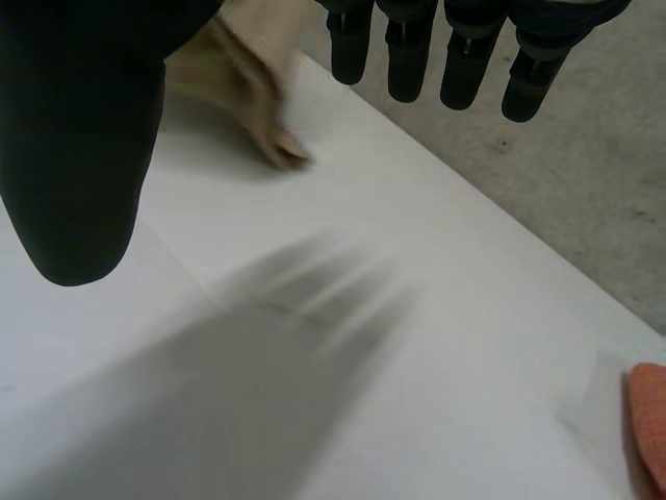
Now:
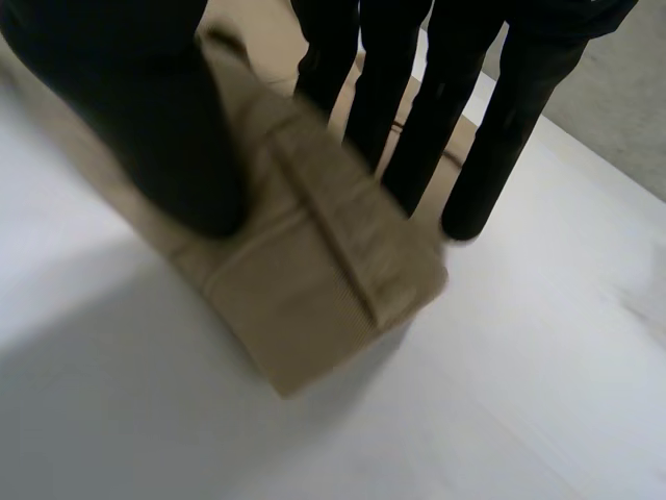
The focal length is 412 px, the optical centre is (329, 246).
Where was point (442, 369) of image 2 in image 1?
[385, 485]
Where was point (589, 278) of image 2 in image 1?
[529, 391]
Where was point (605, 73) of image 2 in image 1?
[563, 185]
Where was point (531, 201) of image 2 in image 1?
[485, 314]
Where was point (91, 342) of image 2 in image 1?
[115, 467]
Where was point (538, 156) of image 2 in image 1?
[499, 264]
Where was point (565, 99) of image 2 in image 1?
[530, 204]
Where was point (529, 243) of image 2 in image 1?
[477, 358]
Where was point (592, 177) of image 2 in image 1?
[550, 281]
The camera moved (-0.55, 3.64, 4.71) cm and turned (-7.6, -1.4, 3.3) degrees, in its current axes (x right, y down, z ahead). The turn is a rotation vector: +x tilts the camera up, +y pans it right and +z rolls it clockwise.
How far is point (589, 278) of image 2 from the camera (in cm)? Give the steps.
Match in image 1: (529, 391)
Lens distortion: small
Corrected for the turn = (529, 391) rotated by (7.6, 1.4, -3.3) degrees = (541, 322)
Disparity in x = 541 - 589 = -48 px
Pixels from centre = 541 - 329 = 212 px
Depth = (focal length × move right - pixels from centre × move ahead) / disparity = (412 × (-0.55) - 212 × 4.71) / (-48) = (-226.6 - 998.52) / (-48) = -1225.12 / (-48) = 25.5 cm
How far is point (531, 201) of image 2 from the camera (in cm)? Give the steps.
Match in image 1: (485, 314)
Lens distortion: small
Corrected for the turn = (485, 314) rotated by (7.6, 1.4, -3.3) degrees = (497, 250)
Disparity in y = 250 - 201 = 49 px
Pixels from centre = 250 - 246 = 4 px
Depth = (focal length × move down - pixels from centre × move ahead) / disparity = (412 × 3.64 - 4 × 4.71) / 49 = (1499.68 - 18.84) / 49 = 1480.84 / 49 = 30.2 cm
